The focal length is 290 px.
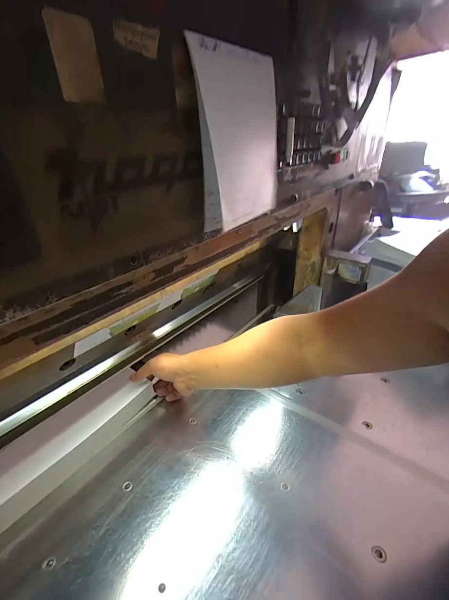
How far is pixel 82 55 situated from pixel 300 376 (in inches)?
15.51

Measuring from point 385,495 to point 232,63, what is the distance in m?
0.575

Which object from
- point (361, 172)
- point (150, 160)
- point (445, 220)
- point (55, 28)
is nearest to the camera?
point (55, 28)

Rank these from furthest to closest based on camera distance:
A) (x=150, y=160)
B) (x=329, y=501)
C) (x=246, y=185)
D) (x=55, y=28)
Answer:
1. (x=329, y=501)
2. (x=246, y=185)
3. (x=150, y=160)
4. (x=55, y=28)

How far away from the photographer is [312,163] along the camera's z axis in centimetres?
42.6

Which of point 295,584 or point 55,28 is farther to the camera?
point 295,584

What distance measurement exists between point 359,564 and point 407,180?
218.7cm

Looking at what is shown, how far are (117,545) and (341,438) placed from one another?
0.382 m

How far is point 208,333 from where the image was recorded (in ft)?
3.258

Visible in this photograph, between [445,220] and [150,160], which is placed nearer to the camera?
[150,160]

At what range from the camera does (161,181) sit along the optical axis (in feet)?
0.757

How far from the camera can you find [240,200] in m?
0.291

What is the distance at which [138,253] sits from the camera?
237mm

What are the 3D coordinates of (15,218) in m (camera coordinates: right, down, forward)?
(-0.119, -0.046, 0.164)

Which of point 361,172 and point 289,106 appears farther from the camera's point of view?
point 361,172

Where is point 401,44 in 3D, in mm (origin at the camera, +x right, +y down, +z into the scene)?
(313, -451, 505)

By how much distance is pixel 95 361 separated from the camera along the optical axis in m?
0.440

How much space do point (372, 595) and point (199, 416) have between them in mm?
340

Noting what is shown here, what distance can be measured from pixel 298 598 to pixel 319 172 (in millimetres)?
571

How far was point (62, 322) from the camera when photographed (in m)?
0.250

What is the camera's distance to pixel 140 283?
304 millimetres

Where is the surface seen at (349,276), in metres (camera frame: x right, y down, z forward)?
(0.311, -0.058, 0.712)

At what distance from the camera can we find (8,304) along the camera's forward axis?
0.570ft
